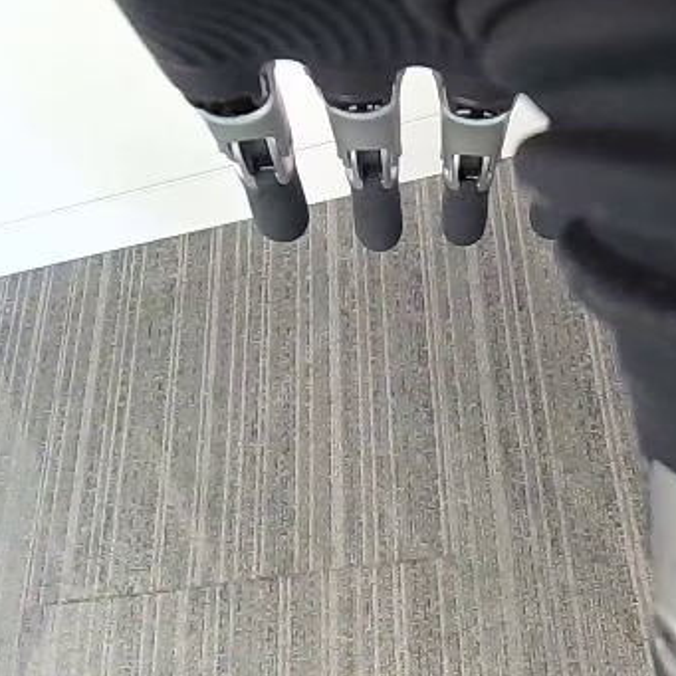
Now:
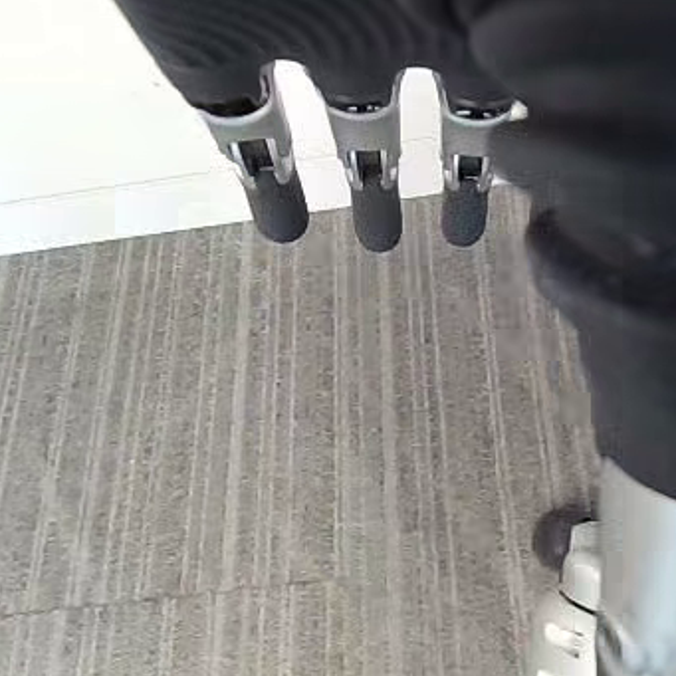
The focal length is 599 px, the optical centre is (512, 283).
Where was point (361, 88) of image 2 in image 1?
on the gripper
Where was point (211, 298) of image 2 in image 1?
[301, 280]
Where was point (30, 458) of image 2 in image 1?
[146, 444]
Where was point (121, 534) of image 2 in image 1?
[235, 514]
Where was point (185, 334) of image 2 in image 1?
[279, 316]
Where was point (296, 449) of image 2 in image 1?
[395, 426]
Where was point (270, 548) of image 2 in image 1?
[378, 526]
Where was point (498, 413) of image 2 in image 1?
[602, 382]
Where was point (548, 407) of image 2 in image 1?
hidden
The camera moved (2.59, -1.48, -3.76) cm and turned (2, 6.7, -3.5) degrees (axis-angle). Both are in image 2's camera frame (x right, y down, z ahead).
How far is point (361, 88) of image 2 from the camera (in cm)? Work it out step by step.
In image 1: it moves with the camera, so can't triangulate
Depth by eye: about 9.4 cm
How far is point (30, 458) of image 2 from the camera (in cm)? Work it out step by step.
In image 1: (146, 444)
Lens distortion: small
Without the rotation = (146, 444) rotated by (-2, -6.7, 3.5) degrees = (26, 454)
Disparity in x = 26 - 30 = -4 px, too small to triangulate
Depth by eye: about 63.6 cm
